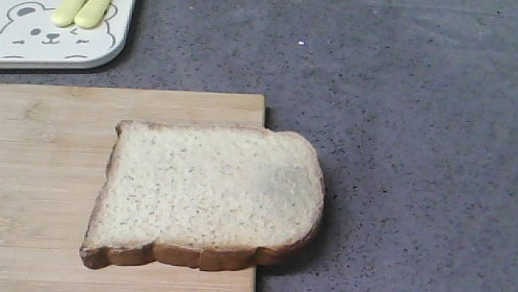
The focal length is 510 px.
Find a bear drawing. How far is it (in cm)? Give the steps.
Location: (30, 35)
Endpoints: (1, 29), (110, 32)
Apparent span = sqrt((110 - 1)^2 + (32 - 29)^2) = 109 px
Physical span ≈ 10.0 cm
Depth = focal length * physical span / apparent span = 510 * 10.0 / 109 = 46.8 cm
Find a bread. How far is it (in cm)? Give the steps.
Location: (206, 197)
Endpoints: (99, 194), (323, 204)
Apparent span = sqrt((323 - 99)^2 + (204 - 194)^2) = 224 px
Physical span ≈ 13.6 cm
Depth = focal length * physical span / apparent span = 510 * 13.6 / 224 = 31.0 cm
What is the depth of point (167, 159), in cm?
33.2
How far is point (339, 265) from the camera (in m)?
0.319
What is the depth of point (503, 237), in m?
0.330
